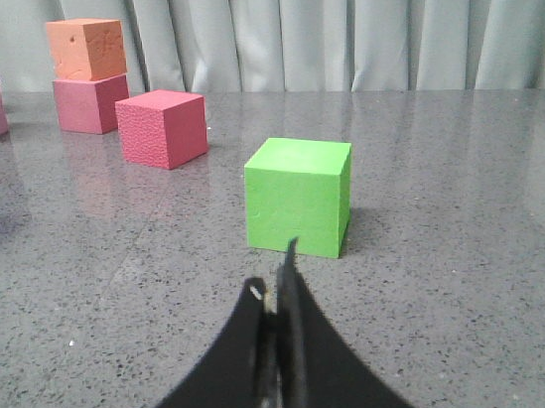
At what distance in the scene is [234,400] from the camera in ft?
0.225

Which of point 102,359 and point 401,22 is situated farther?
point 401,22

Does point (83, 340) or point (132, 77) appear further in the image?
point (132, 77)

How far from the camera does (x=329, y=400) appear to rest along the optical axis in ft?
0.224

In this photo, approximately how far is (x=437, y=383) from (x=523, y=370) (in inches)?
1.65

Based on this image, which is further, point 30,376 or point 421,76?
point 421,76

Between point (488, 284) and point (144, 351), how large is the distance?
0.642 ft

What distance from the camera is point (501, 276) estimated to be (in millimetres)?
298

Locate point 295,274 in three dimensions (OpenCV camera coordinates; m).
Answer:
(0.005, 0.016, 0.113)

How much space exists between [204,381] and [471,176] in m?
0.413

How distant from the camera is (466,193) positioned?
406mm

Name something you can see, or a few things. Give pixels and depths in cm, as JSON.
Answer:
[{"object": "green cube", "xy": [298, 196], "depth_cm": 30.5}]

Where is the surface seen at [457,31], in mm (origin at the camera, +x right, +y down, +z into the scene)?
(268, -251, 707)

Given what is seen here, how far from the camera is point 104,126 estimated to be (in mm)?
566

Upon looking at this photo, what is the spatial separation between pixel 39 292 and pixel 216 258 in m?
0.106

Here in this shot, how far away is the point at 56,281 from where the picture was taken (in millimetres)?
300

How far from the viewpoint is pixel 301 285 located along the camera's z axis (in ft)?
0.354

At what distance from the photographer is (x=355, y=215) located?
1.221 ft
